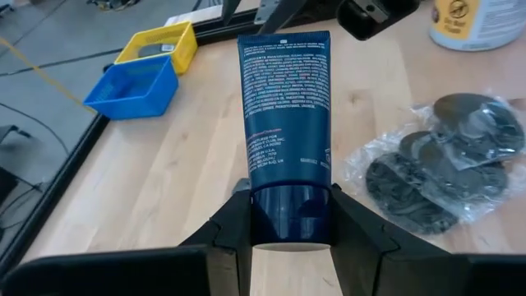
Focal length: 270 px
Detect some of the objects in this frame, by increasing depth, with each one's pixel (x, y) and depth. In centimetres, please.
1. black disc: [482, 182]; 24.4 cm
2. black disc: [399, 201]; 25.5 cm
3. clear plastic bag: [424, 183]; 25.6 cm
4. black disc: [481, 129]; 27.6 cm
5. black disc: [409, 146]; 28.9 cm
6. white yellow container: [458, 25]; 34.0 cm
7. blue plastic bin: [136, 89]; 55.9 cm
8. yellow plastic bin: [182, 34]; 57.5 cm

